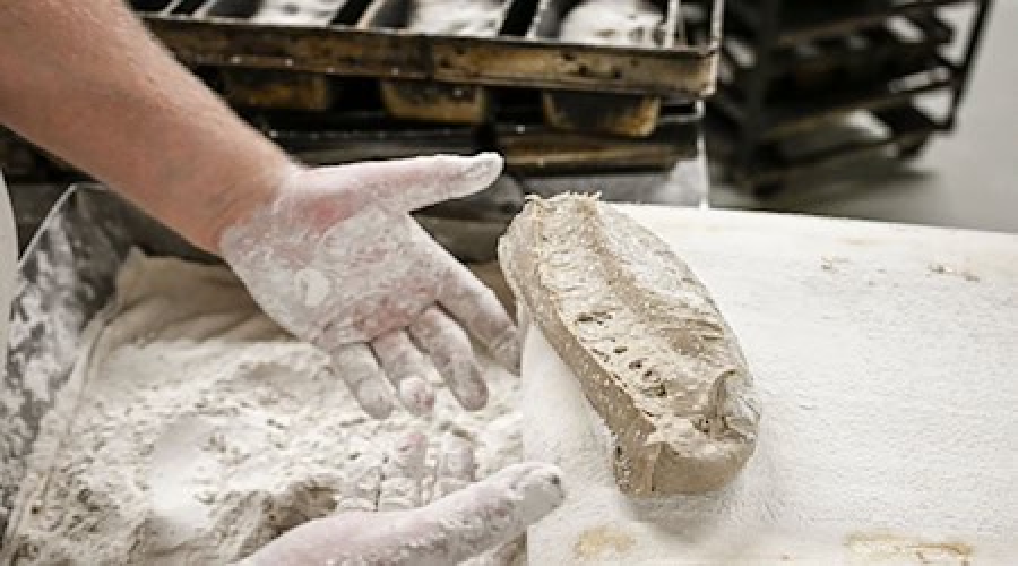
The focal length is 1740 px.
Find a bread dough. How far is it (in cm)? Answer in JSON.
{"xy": [636, 342], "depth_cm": 112.8}
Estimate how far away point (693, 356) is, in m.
1.111
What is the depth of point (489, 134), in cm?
150.9
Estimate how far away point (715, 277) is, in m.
1.241
